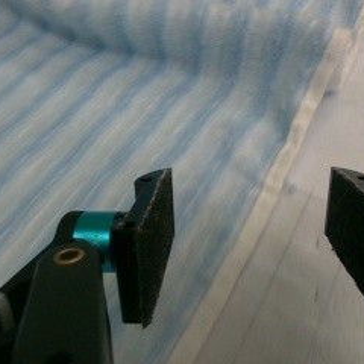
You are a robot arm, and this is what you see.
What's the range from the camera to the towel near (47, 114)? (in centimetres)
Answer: 16.3
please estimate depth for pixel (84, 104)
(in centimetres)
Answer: 16.5
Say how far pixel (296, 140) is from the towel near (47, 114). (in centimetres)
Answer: 11.7
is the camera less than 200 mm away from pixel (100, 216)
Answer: Yes.
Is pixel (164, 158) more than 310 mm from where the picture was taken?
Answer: No.
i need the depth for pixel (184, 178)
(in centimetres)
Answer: 13.7
